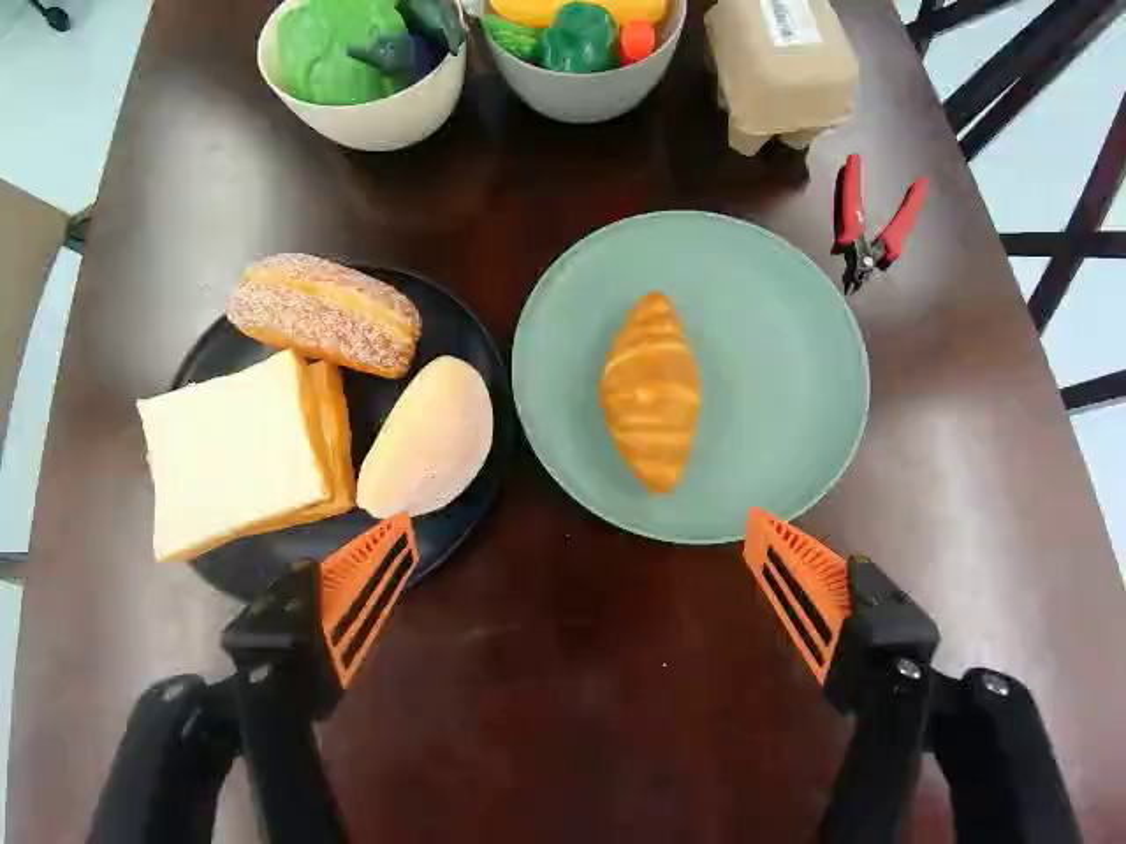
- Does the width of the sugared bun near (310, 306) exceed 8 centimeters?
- no
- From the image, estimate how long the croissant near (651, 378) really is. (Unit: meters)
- 0.143 meters
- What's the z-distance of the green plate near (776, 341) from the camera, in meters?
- 0.322 meters
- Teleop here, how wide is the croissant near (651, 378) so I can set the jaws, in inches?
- 2.6 inches
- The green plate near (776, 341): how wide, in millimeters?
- 257 millimeters
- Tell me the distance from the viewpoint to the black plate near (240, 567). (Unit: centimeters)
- 28.0 centimeters
